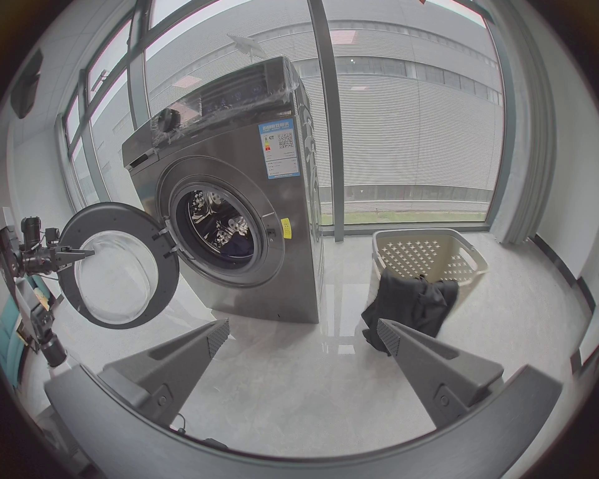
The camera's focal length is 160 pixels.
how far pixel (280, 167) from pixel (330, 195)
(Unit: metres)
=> 0.790
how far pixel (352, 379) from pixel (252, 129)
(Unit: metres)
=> 0.766
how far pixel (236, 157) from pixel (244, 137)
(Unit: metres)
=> 0.045
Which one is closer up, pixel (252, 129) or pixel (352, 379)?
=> pixel (252, 129)
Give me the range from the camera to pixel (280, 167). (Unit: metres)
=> 0.305
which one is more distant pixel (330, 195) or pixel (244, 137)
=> pixel (330, 195)
